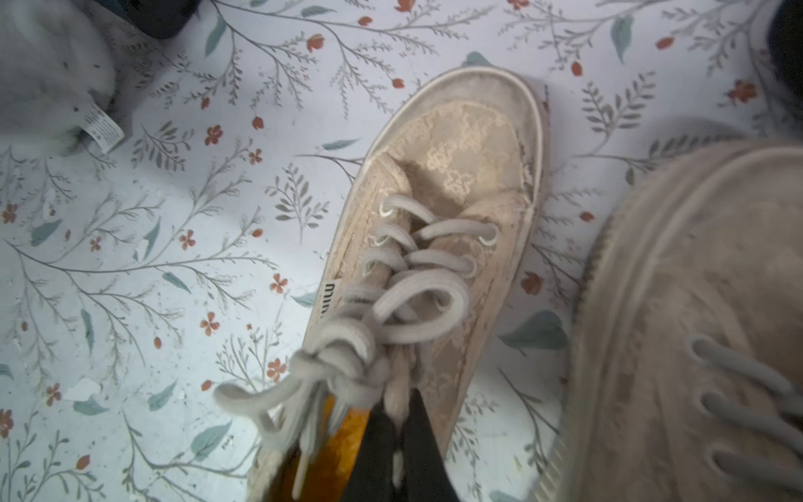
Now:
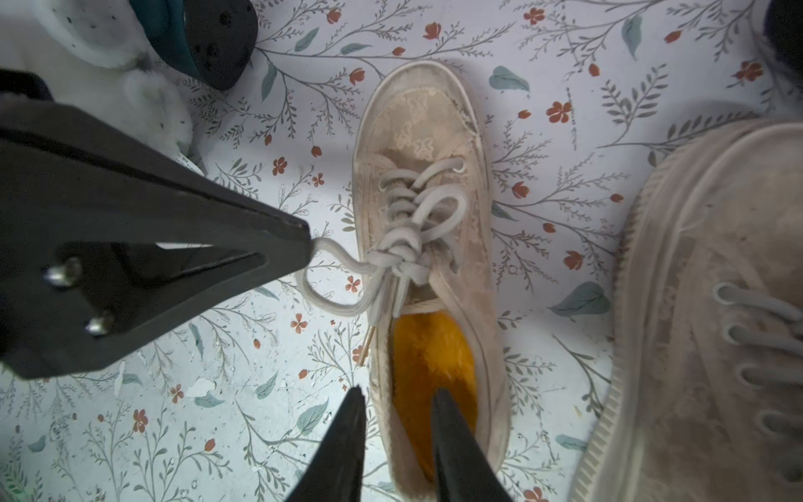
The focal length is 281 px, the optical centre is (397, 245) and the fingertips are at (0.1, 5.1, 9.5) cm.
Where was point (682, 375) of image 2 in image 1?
[640, 448]
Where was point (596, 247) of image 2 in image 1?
[558, 271]
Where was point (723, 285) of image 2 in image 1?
[699, 338]
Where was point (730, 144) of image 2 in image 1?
[721, 165]
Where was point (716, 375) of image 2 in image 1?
[681, 454]
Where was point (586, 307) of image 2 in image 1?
[540, 340]
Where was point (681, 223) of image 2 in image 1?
[656, 254]
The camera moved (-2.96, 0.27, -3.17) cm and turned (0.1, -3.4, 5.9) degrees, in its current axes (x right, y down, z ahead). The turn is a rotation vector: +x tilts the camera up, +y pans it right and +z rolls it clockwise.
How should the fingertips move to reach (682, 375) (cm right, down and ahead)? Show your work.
Same point in image 1: (640, 448)
Lens distortion: small
Corrected for the turn = (640, 448) rotated by (-0.1, 3.4, -5.9) degrees = (692, 432)
Shift in y = 432 − 375 = 57 px
Pixels from centre = 432 − 245 = 187 px
Depth = (focal length × move down − pixels from centre × move ahead) / shift = (281 × 0.27 − 187 × (-3.17)) / 57 = (75.87 − (-592.79)) / 57 = 668.66 / 57 = 11.7 cm
Right of the camera ≈ 11.9 cm
Down from the camera ≈ 5.0 cm
From the fingertips = (right, down, depth) − fingertips = (11.9, 5.0, 11.7) − (0.1, 5.1, 9.5) = (11.8, -0.1, 2.2) cm
Is that point where the fingertips would close? no
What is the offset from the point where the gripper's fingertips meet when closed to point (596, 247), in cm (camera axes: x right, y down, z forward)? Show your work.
Same point in image 1: (558, 271)
Lens distortion: small
Corrected for the turn = (558, 271) rotated by (-0.1, 3.4, -5.9) degrees = (583, 254)
Shift in x = 583 − 596 = -13 px
Pixels from centre = 583 − 397 = 186 px
Depth = (focal length × move right − pixels from centre × move ahead) / shift = (281 × (-2.96) − 186 × (-3.17)) / (-13) = (-831.76 − (-589.62)) / (-13) = -242.14 / (-13) = 18.6 cm
Right of the camera = (x − centre x) × depth / focal length = (596 − 397) × 18.6 / 281 = 13.2 cm
Down from the camera = (y − centre y) × depth / focal length = (247 − 245) × 18.6 / 281 = 0.1 cm
From the fingertips = (right, down, depth) − fingertips = (13.2, 0.1, 18.6) − (0.1, 5.1, 9.5) = (13.1, -5.0, 9.1) cm
Is that point where the fingertips would close? no
